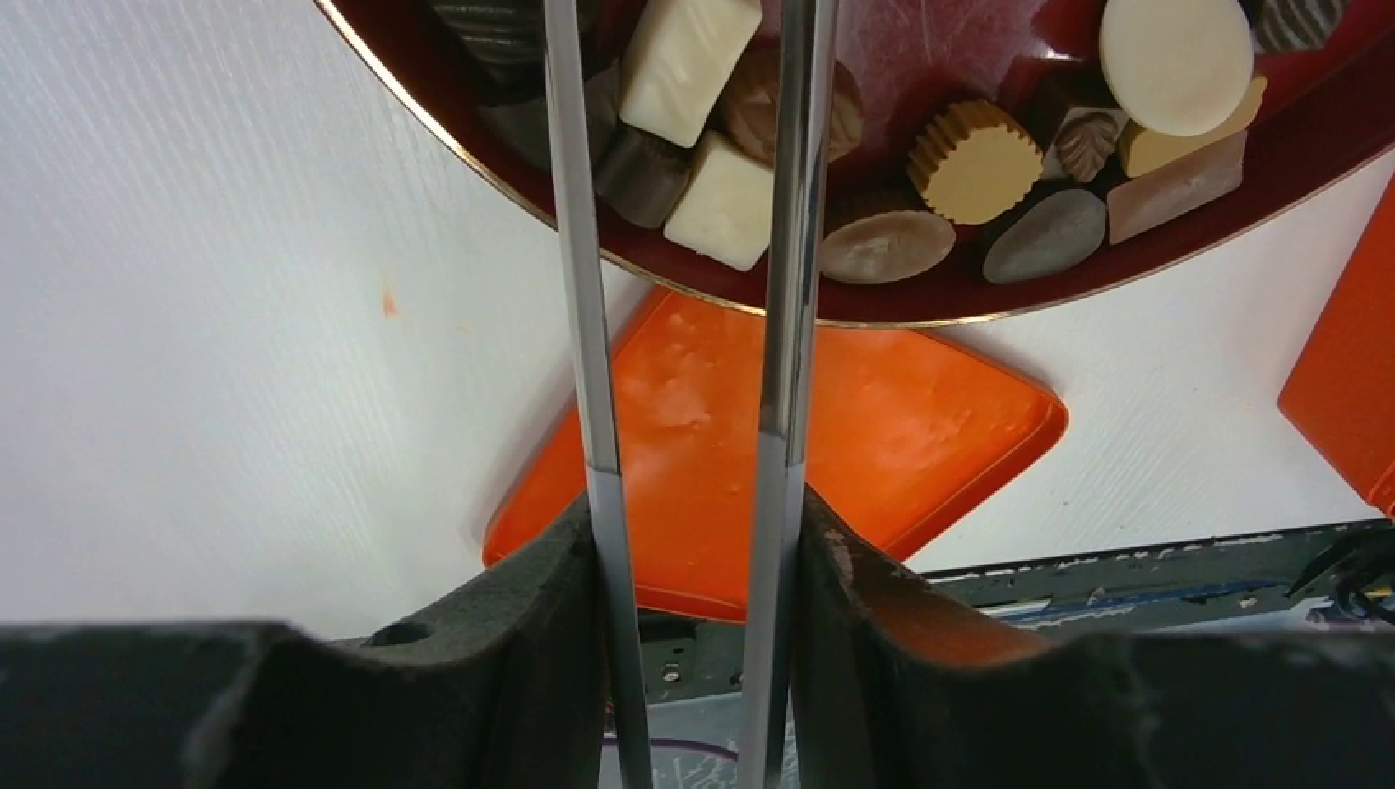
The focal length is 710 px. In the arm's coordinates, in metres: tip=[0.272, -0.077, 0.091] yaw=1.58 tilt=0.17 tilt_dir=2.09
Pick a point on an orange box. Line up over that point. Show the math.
Orange box: pixel (1339, 390)
Where the gripper would land: (699, 485)
Gap right in the picture ≈ 0.263 m
Gap up in the picture ≈ -0.077 m, after correcting for the viewing angle (in raw pixels, the point is above the landing spot)
Picture right, in the arm's axes = (cos(yaw), sin(yaw)) = (cos(1.58), sin(1.58)) = (-0.009, 1.000)
Picture up, in the arm's axes = (-sin(yaw), cos(yaw)) = (-1.000, -0.009)
Move = gap right · picture right + gap up · picture up = 0.263 · (-0.009, 1.000) + (-0.077) · (-1.000, -0.009) = (0.075, 0.264) m
Goal = tip + move = (0.272, -0.077) + (0.075, 0.264) = (0.347, 0.187) m
Distance to move = √(0.075² + 0.264²) = 0.274 m
Lined up already (within 0.02 m)? 0.274 ≥ 0.02, so no
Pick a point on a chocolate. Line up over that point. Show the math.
Chocolate: pixel (642, 171)
Where the gripper would land: (699, 485)
Gap right in the picture ≈ -0.004 m
Gap up in the picture ≈ 0.041 m
Picture right, in the arm's axes = (cos(yaw), sin(yaw)) = (cos(1.58), sin(1.58)) = (-0.009, 1.000)
Picture up, in the arm's axes = (-sin(yaw), cos(yaw)) = (-1.000, -0.009)
Move = gap right · picture right + gap up · picture up = -0.004 · (-0.009, 1.000) + 0.041 · (-1.000, -0.009) = (-0.041, -0.004) m
Goal = tip + move = (0.272, -0.077) + (-0.041, -0.004) = (0.231, -0.081) m
Distance to move = √((-0.041)² + (-0.004)²) = 0.041 m
Lined up already (within 0.02 m)? 0.041 ≥ 0.02, so no
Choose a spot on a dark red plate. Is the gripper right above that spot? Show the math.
Dark red plate: pixel (931, 53)
Where the gripper would land: (699, 485)
Gap right in the picture ≈ 0.069 m
Gap up in the picture ≈ 0.055 m
Picture right, in the arm's axes = (cos(yaw), sin(yaw)) = (cos(1.58), sin(1.58)) = (-0.009, 1.000)
Picture up, in the arm's axes = (-sin(yaw), cos(yaw)) = (-1.000, -0.009)
Move = gap right · picture right + gap up · picture up = 0.069 · (-0.009, 1.000) + 0.055 · (-1.000, -0.009) = (-0.056, 0.069) m
Goal = tip + move = (0.272, -0.077) + (-0.056, 0.069) = (0.216, -0.008) m
Distance to move = √((-0.056)² + 0.069²) = 0.089 m
Lined up (within 0.02 m)? 0.089 ≥ 0.02, so no
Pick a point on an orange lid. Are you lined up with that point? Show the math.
Orange lid: pixel (931, 423)
Where the gripper would land: (699, 485)
Gap right in the picture ≈ 0.104 m
Gap up in the picture ≈ -0.088 m, after correcting for the viewing angle (in raw pixels, the point is above the landing spot)
Picture right, in the arm's axes = (cos(yaw), sin(yaw)) = (cos(1.58), sin(1.58)) = (-0.009, 1.000)
Picture up, in the arm's axes = (-sin(yaw), cos(yaw)) = (-1.000, -0.009)
Move = gap right · picture right + gap up · picture up = 0.104 · (-0.009, 1.000) + (-0.088) · (-1.000, -0.009) = (0.087, 0.105) m
Goal = tip + move = (0.272, -0.077) + (0.087, 0.105) = (0.359, 0.028) m
Distance to move = √(0.087² + 0.105²) = 0.136 m
Lined up (within 0.02 m)? 0.136 ≥ 0.02, so no
